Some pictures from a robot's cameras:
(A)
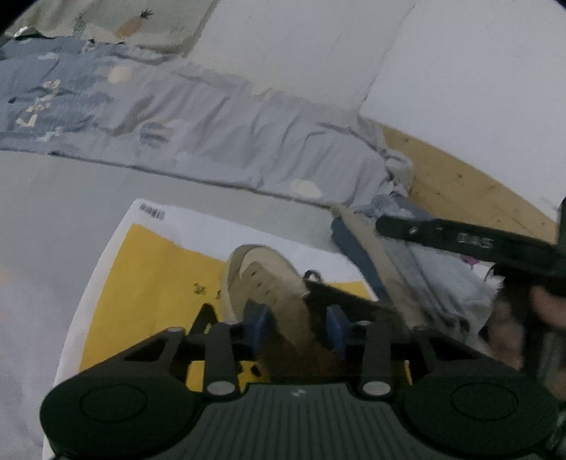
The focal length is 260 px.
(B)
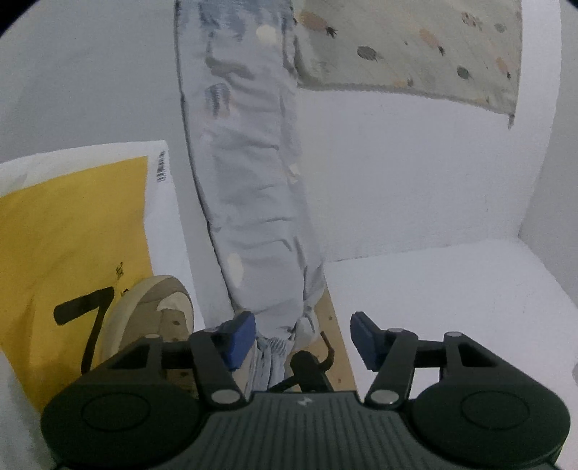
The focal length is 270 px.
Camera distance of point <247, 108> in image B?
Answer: ~63.4cm
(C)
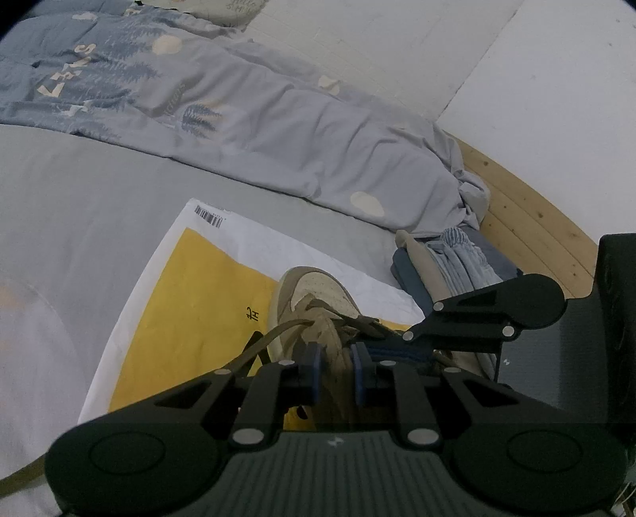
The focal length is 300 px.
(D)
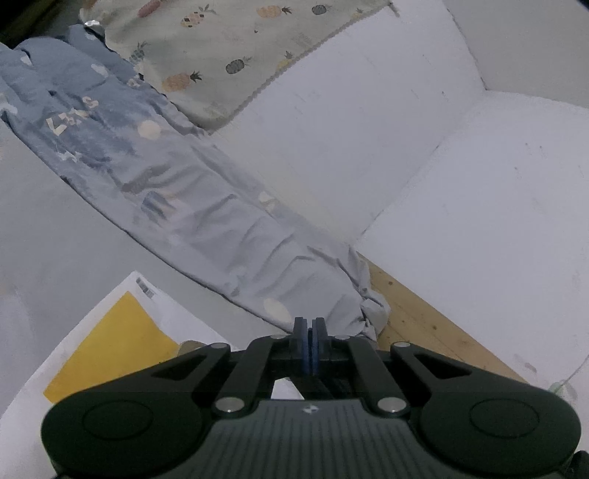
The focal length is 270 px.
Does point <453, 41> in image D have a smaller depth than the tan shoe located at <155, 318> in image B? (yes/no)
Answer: no
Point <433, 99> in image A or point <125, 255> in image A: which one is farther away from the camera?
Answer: point <433, 99> in image A
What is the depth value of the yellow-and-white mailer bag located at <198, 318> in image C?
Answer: ~21.3cm
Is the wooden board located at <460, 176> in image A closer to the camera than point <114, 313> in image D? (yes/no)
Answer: no
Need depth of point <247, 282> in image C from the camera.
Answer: ~28.8cm
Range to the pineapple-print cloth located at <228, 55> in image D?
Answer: ~98.6cm
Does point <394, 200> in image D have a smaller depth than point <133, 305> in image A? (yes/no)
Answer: no
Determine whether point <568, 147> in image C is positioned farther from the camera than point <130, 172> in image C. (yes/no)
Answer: yes
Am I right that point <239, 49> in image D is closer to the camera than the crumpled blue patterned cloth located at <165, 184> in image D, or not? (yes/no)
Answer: no
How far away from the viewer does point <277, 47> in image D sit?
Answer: ~105.9cm
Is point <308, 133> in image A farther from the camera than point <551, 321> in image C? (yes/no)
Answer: yes
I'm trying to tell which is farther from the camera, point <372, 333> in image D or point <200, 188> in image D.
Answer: point <372, 333> in image D
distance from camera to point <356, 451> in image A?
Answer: ~3.9cm
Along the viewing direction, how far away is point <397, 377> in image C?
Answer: ~8.8cm
